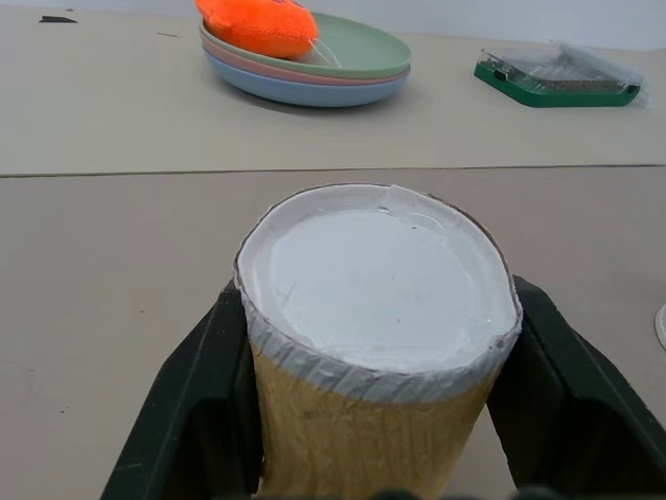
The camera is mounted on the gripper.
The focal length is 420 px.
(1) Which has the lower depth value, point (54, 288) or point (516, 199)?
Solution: point (54, 288)
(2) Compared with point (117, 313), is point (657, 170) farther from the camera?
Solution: yes
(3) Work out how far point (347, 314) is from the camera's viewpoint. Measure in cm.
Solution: about 6.5 cm
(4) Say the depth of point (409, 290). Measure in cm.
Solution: about 7.1 cm
